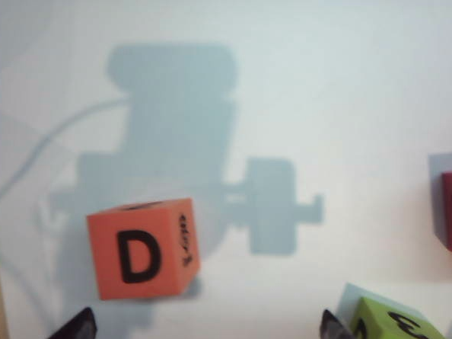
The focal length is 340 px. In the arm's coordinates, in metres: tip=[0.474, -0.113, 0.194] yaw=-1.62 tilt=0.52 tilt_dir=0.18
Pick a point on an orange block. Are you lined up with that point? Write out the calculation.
Orange block: at (144, 243)
Spot straight below the gripper: (252, 238)
Gap right in the image ≈ -0.058 m
Gap up in the image ≈ 0.003 m
Image right, in the arm's axes = (cos(yaw), sin(yaw)) = (cos(-1.62), sin(-1.62)) = (-0.049, -0.999)
Image up, in the arm's axes = (-sin(yaw), cos(yaw)) = (0.999, -0.049)
Move = gap right × image right + gap up × image up = -0.058 × (-0.049, -0.999) + 0.003 × (0.999, -0.049) = (0.006, 0.058) m
Goal = tip + move = (0.474, -0.113) + (0.006, 0.058) = (0.480, -0.055) m
Distance to move = √(0.006² + 0.058²) = 0.058 m
Lined up (within 0.02 m)? 0.058 ≥ 0.02, so no
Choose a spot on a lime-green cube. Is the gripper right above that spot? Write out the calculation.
Lime-green cube: at (397, 338)
Spot straight below the gripper: (252, 238)
Gap right in the image ≈ 0.084 m
Gap up in the image ≈ -0.042 m
Image right, in the arm's axes = (cos(yaw), sin(yaw)) = (cos(-1.62), sin(-1.62)) = (-0.049, -0.999)
Image up, in the arm's axes = (-sin(yaw), cos(yaw)) = (0.999, -0.049)
Move = gap right × image right + gap up × image up = 0.084 × (-0.049, -0.999) + (-0.042) × (0.999, -0.049) = (-0.046, -0.082) m
Goal = tip + move = (0.474, -0.113) + (-0.046, -0.082) = (0.428, -0.195) m
Distance to move = √((-0.046)² + (-0.082)²) = 0.094 m
Lined up (within 0.02 m)? 0.094 ≥ 0.02, so no
